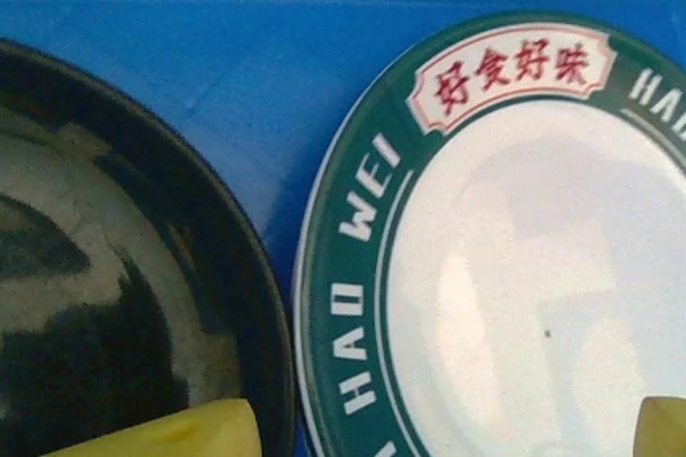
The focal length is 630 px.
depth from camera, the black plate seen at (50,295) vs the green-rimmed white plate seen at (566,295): closer
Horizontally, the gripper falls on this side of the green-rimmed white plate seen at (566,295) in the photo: left
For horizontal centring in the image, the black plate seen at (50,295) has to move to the right.
